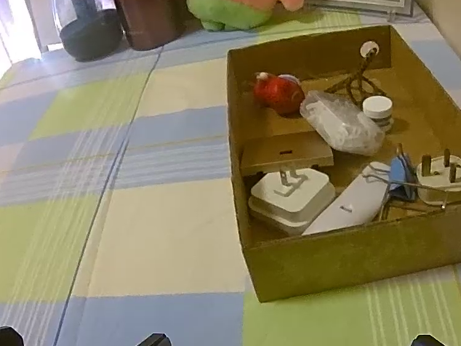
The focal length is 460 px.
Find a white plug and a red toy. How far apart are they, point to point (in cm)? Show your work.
White plug: at (442, 178), depth ≈ 39.9 cm
Red toy: at (279, 91), depth ≈ 50.5 cm
Offset in the image plane ≈ 18.6 cm
Depth offset = 50.5 - 39.9 = 10.6 cm
Straight-line distance = √(offset in the image plane² + depth offset²) = √(18.6² + 10.6²) = 21.4 cm
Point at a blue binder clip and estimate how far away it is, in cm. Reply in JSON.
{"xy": [399, 174], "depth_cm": 41.0}
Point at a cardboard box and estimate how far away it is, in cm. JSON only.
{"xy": [378, 263], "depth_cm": 34.3}
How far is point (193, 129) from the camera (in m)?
0.55
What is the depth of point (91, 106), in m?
0.64
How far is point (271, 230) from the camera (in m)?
0.40
